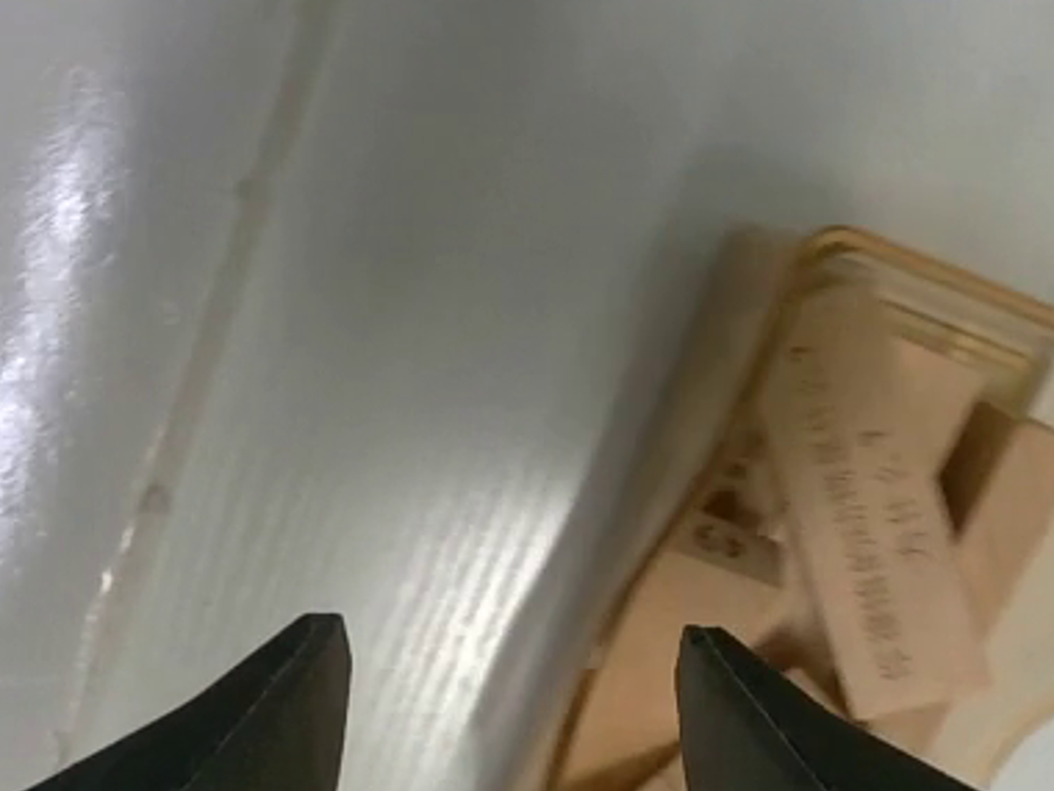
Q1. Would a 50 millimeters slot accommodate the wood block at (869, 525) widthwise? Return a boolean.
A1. true

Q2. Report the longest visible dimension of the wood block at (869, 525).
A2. approx. 74 millimeters

